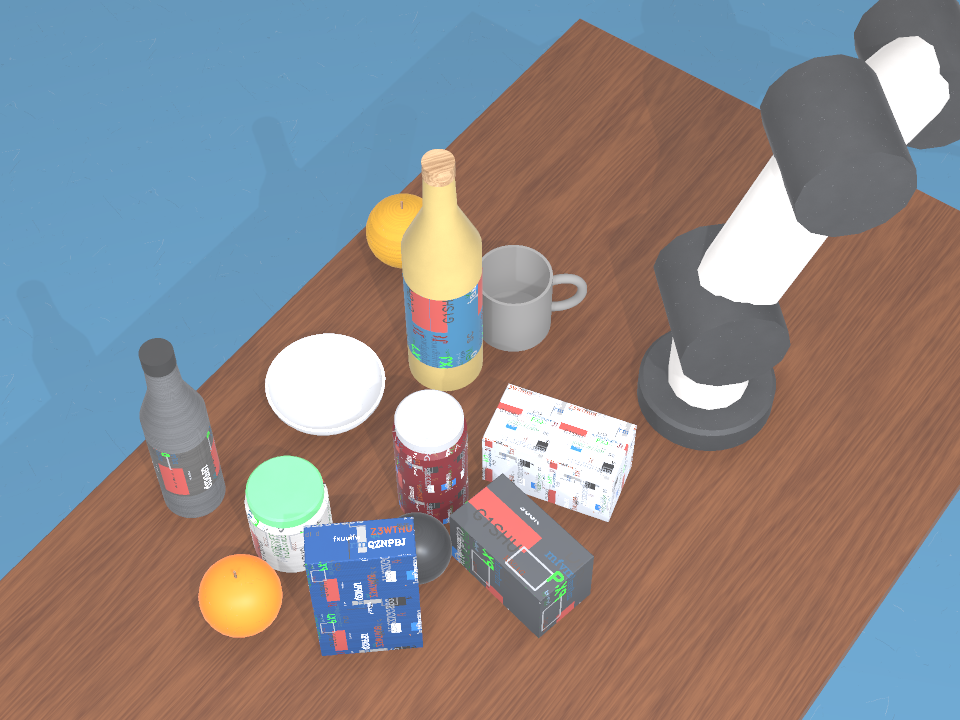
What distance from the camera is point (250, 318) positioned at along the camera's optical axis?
2.671 m

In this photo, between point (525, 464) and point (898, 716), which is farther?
point (898, 716)

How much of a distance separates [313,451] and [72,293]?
1173mm

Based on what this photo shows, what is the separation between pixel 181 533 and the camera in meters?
1.604

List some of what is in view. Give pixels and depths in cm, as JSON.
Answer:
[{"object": "mug", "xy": [518, 285], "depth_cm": 175.8}, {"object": "box", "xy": [521, 555], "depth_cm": 150.4}]

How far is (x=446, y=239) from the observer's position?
1.527 metres

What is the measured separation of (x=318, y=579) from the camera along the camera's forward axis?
1.410 metres

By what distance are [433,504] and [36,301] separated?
4.360ft

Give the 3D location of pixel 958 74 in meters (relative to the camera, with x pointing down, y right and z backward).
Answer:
(-0.256, 0.429, -1.505)

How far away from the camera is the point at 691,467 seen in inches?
64.70

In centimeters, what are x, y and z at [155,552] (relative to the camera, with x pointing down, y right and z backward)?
(18.2, -30.8, -159.2)

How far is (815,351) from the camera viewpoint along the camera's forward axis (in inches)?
67.87

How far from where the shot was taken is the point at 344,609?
145.8 centimetres

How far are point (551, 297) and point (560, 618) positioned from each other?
0.339 meters

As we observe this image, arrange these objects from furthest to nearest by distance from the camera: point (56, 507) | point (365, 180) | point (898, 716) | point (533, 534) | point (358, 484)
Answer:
point (365, 180) → point (56, 507) → point (898, 716) → point (358, 484) → point (533, 534)

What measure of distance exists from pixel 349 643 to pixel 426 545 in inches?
4.39

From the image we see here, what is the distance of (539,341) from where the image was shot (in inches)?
68.10

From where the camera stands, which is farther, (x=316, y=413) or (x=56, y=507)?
(x=56, y=507)
